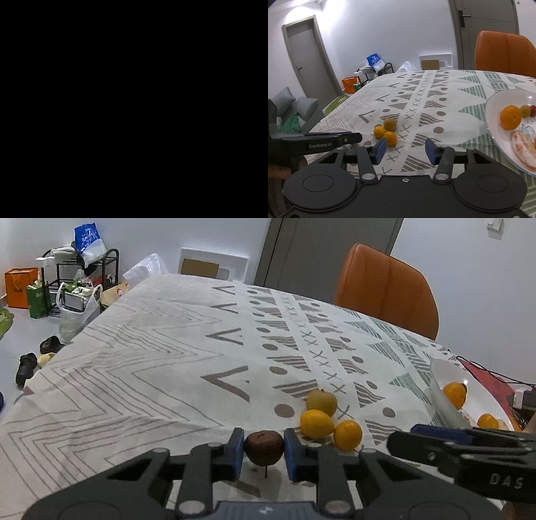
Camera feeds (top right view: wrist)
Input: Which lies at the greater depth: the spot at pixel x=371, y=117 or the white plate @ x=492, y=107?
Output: the spot at pixel x=371, y=117
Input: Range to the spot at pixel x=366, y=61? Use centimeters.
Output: 204.0cm
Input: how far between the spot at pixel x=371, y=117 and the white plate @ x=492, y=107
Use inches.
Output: 10.3in
